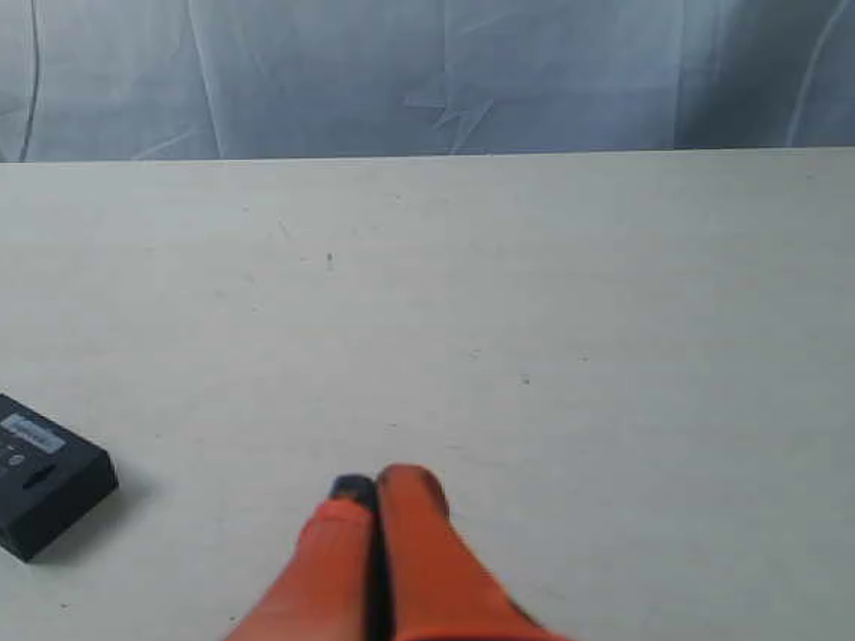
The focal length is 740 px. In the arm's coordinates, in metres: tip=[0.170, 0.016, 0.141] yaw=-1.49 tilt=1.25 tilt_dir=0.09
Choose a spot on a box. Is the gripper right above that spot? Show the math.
Box: at (14, 472)
Going straight down, the gripper lands: below the picture
Gap right in the picture ≈ -0.162 m
Gap up in the picture ≈ 0.153 m
Picture right, in the arm's axes = (cos(yaw), sin(yaw)) = (cos(-1.49), sin(-1.49)) = (0.081, -0.997)
Picture up, in the arm's axes = (-sin(yaw), cos(yaw)) = (0.997, 0.081)
Move = gap right · picture right + gap up · picture up = -0.162 · (0.081, -0.997) + 0.153 · (0.997, 0.081) = (0.139, 0.174) m
Goal = tip + move = (0.170, 0.016) + (0.139, 0.174) = (0.309, 0.190) m
Length of the move = √(0.139² + 0.174²) = 0.223 m
Lined up (within 0.02 m)? 0.223 ≥ 0.02, so no
